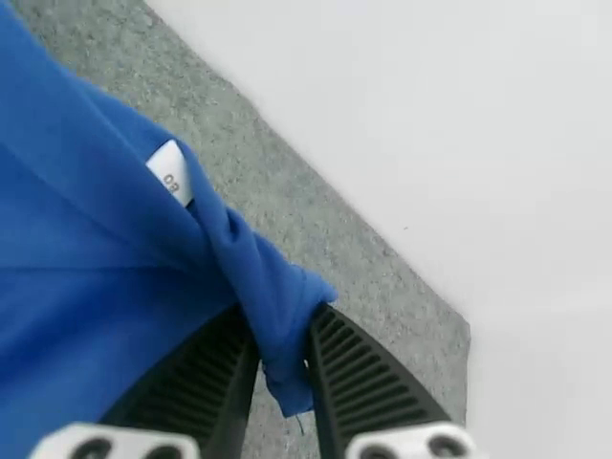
Operator: What is the depth value of the spot at pixel (298, 101), in cm? Leave out the unit.
Robot: 36.3
Operator: Tell me the distance from the viewpoint to the spot at pixel (349, 33). Give it in cm. Leave out the unit.
Robot: 31.4
Operator: If you stretched a string from the spot at pixel (367, 310) straight to the spot at pixel (349, 33), how long would it be, in cm? Leave out the unit.
Robot: 24.0
Operator: Of the two, the spot at pixel (333, 222) and the spot at pixel (474, 279), which is closest to the camera?
Robot: spot at pixel (333, 222)
Operator: Please report the distance between the lens and the spot at pixel (428, 251). Give it in cm. Leave out the unit.
Robot: 47.7
Operator: Work out how far the spot at pixel (367, 310) is from the camera's viewpoint. Give it in cm. Leave out the unit.
Robot: 41.0
Operator: Please report the distance between the lens and the spot at pixel (426, 293). Give it in cm. Leave out the unit.
Robot: 50.7
